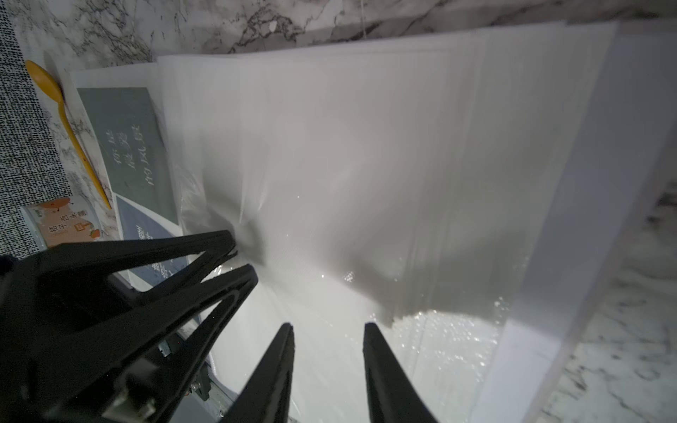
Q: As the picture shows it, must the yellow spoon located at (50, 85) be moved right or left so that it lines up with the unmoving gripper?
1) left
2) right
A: 2
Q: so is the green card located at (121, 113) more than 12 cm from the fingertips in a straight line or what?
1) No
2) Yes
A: 2
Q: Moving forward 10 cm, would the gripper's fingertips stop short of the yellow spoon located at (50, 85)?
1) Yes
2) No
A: 1
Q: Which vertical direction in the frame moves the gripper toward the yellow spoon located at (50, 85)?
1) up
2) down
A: 1
